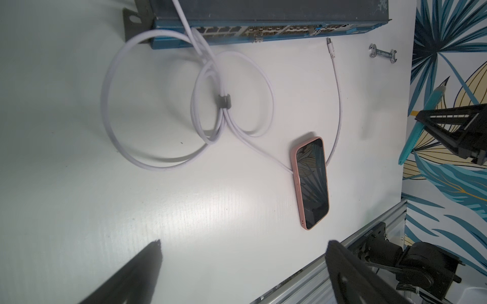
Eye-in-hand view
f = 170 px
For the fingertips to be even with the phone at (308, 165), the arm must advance 0.19 m.
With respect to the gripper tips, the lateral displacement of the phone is 0.11 m right.
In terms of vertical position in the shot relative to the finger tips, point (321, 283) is further down.
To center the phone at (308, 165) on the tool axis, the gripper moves 0.11 m right and 0.06 m down.
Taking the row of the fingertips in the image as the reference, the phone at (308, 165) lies above it.
